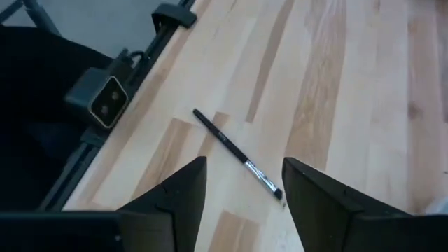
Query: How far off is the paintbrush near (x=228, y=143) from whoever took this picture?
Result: About 24.8 centimetres
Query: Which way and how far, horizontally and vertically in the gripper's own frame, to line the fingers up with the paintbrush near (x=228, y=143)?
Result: Left 0.6 centimetres, down 4.8 centimetres
